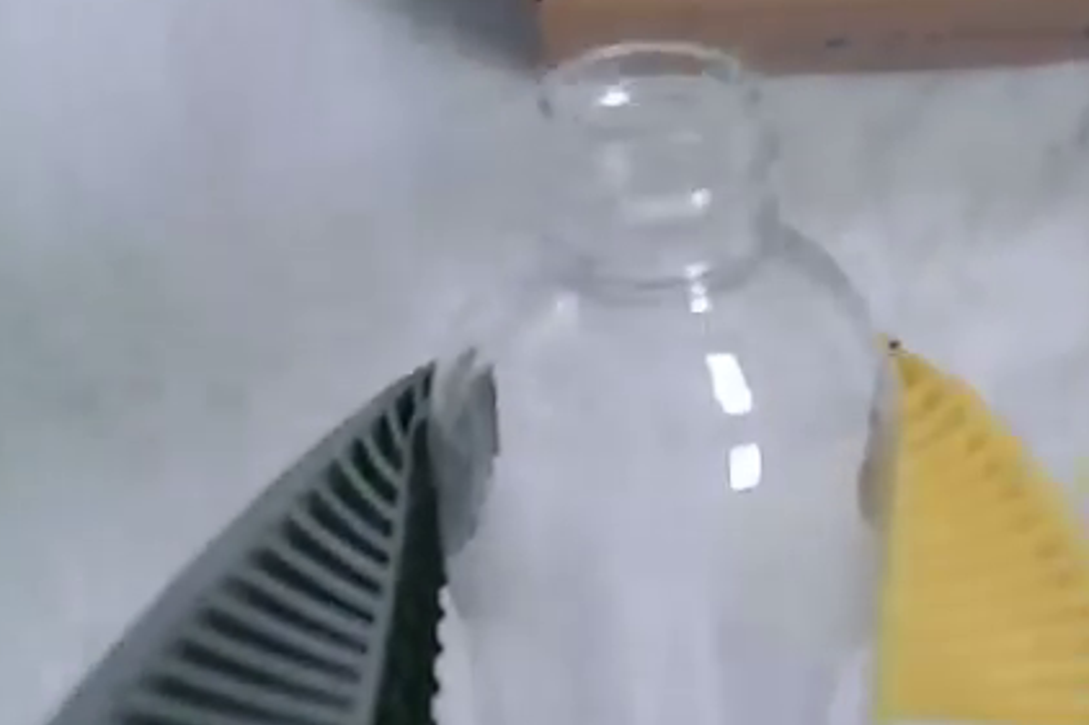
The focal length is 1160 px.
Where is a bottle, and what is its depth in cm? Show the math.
Pixel: (610, 517)
Edge pixels: (432, 437), (883, 437)
Apparent size = 883 − 432 = 451 px
Real size ≈ 4.4 cm
Distance from the camera = focal length × real size / apparent size = 1160 × 4.4 / 451 = 11.3 cm
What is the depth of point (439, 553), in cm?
11.0
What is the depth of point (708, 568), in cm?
10.3
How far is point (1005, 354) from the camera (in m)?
0.236
